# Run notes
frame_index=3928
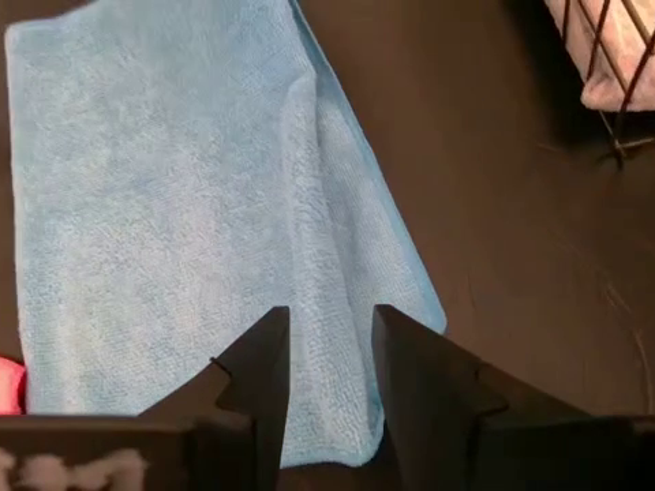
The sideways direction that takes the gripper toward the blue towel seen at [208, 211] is left.
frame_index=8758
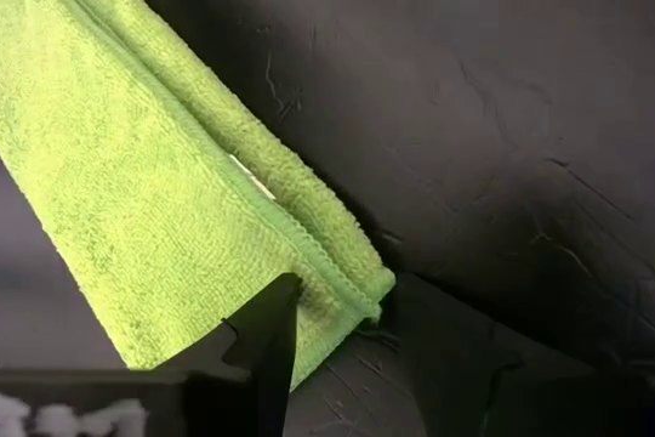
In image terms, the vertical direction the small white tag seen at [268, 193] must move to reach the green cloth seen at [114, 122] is up.
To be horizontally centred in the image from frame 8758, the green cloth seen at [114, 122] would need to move right.
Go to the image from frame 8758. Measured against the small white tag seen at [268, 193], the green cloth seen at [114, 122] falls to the left in the image.
